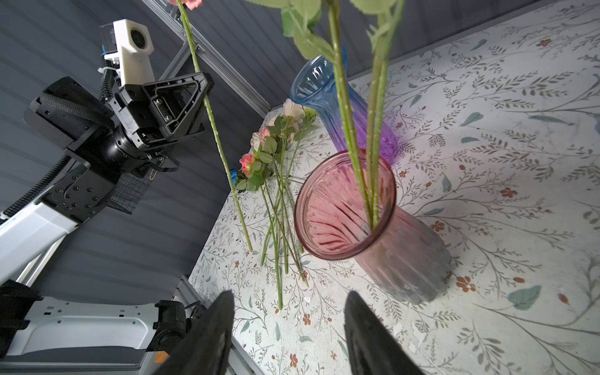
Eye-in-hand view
The vase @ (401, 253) never gets reached by a sideways scan starting at the image centre if the scan goes which way, right or left? left
Trimming one side off the image so that the floral cloth @ (492, 104) stays in, which side goes, the right or left? left
Taking the vase as zero, is the gripper's sideways error toward the camera's left or right? left
